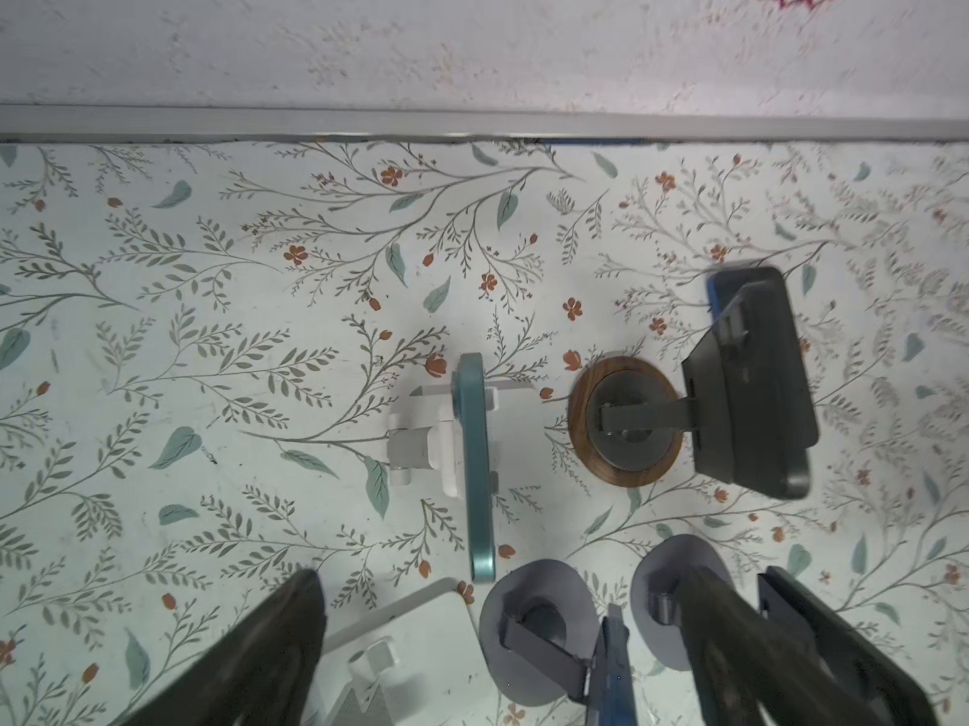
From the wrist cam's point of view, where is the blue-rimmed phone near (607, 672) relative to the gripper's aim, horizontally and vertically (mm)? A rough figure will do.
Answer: 45 millimetres right, then 106 millimetres down
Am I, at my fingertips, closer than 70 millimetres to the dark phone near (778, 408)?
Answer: nope
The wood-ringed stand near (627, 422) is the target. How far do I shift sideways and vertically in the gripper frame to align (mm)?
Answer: 85 millimetres right, then 73 millimetres down
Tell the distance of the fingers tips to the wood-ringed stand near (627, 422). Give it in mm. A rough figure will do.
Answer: 203 millimetres
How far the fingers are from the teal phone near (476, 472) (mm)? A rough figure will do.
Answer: 38 millimetres
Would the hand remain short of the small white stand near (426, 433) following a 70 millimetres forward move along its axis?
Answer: yep
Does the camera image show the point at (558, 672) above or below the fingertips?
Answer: below
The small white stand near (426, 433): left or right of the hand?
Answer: left
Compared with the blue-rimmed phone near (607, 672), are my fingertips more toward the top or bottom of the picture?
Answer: top
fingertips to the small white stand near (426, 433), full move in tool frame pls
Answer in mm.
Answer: 41 millimetres left, then 43 millimetres down, then 118 millimetres forward
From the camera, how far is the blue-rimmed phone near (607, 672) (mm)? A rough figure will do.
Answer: 177 millimetres
